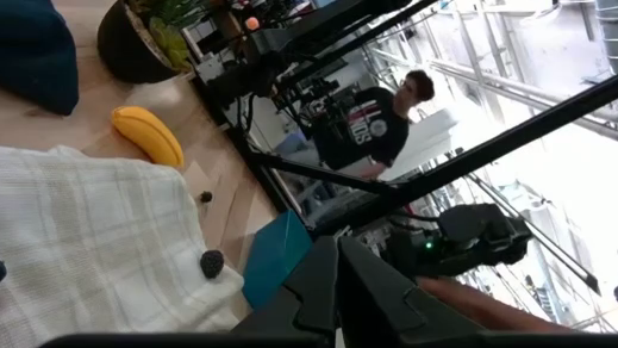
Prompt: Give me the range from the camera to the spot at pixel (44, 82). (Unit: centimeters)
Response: About 31 cm

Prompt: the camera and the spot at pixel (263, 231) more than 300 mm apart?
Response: Yes

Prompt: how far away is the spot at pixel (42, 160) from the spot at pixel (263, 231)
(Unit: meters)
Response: About 0.40 m

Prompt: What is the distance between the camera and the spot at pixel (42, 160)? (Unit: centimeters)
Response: About 24 cm

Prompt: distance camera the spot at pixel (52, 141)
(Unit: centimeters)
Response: About 31 cm

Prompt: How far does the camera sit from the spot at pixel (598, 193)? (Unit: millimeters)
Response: About 3296 mm

